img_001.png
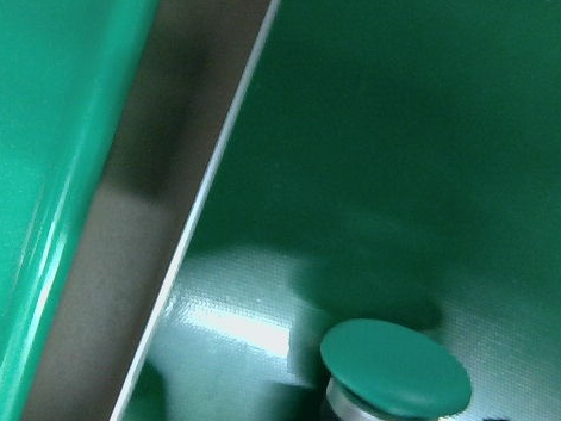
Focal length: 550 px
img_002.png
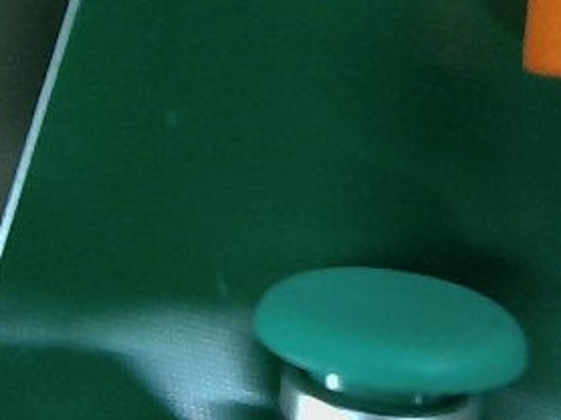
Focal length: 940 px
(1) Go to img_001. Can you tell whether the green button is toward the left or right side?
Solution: Right
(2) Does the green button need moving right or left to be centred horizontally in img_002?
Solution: Left
